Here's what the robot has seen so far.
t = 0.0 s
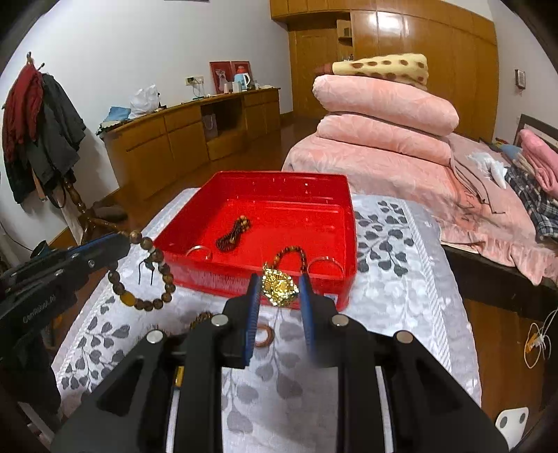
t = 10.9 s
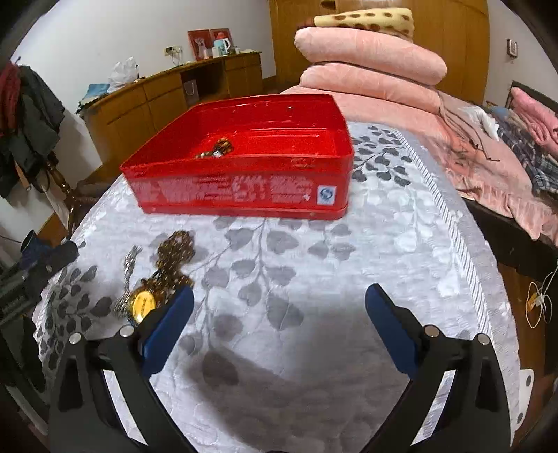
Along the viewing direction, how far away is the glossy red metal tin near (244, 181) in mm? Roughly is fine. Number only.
179

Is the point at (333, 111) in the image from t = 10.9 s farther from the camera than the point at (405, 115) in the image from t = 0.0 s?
no

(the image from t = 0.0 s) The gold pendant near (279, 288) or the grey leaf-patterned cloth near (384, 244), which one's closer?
gold pendant

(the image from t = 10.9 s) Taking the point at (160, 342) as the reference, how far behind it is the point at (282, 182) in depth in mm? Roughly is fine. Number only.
108

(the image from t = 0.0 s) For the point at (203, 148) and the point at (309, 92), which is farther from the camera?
point at (309, 92)

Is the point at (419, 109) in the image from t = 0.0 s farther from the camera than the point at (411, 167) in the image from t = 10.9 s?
yes

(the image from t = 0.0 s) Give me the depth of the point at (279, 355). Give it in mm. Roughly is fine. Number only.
194

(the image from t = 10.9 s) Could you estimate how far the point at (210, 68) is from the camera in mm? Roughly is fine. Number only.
1682

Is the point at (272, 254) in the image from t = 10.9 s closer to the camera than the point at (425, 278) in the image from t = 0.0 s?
yes

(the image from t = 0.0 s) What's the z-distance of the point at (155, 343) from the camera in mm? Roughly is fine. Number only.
57

